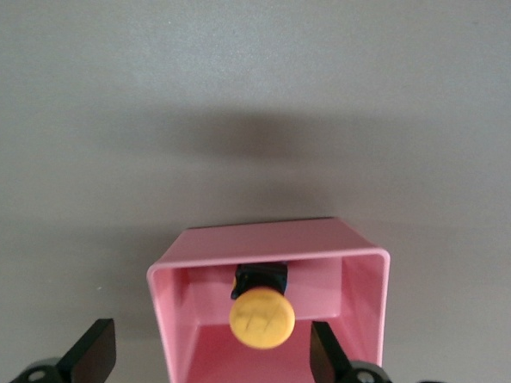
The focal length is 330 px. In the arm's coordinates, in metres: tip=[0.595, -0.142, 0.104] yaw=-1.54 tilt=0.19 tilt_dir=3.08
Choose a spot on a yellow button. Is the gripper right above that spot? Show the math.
Yellow button: at (261, 318)
Going straight down, the gripper lands at: (225, 241)
Error right in the image ≈ 0.024 m
Error up in the image ≈ -0.014 m
Image right, in the arm's axes = (cos(yaw), sin(yaw)) = (cos(-1.54), sin(-1.54)) = (0.031, -1.000)
Image up, in the arm's axes = (-sin(yaw), cos(yaw)) = (1.000, 0.031)
Move = error right × image right + error up × image up = 0.024 × (0.031, -1.000) + (-0.014) × (1.000, 0.031) = (-0.013, -0.024) m
New position = tip + move = (0.595, -0.142) + (-0.013, -0.024) = (0.582, -0.166) m
Distance to move = √((-0.013)² + (-0.024)²) = 0.027 m
Lined up (within 0.02 m)? 0.027 ≥ 0.02, so no
